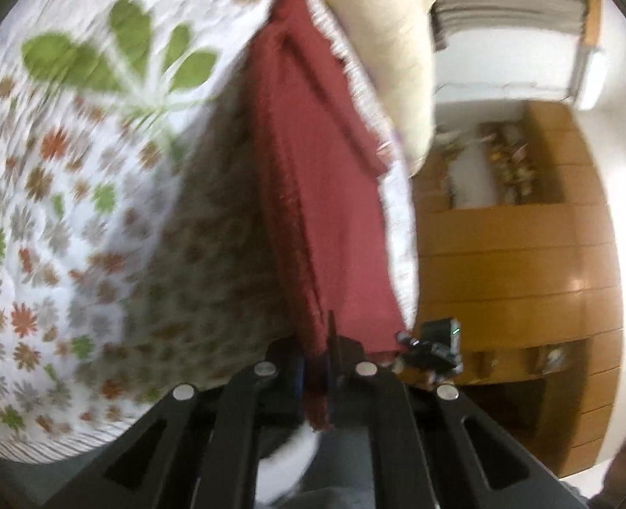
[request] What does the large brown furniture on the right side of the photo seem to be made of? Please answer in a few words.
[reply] Wood or wood-finish panels
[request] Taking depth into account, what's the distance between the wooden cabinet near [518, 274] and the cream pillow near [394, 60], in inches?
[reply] 69.8 inches
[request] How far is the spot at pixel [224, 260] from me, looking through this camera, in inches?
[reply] 5.9 inches
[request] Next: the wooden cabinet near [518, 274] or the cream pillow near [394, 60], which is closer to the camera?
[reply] the cream pillow
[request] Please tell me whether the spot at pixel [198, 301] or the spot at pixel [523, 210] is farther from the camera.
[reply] the spot at pixel [523, 210]
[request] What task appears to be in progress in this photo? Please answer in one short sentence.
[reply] The gripper appears to be handling a red cloth on a bed, possibly to fold or arrange it.
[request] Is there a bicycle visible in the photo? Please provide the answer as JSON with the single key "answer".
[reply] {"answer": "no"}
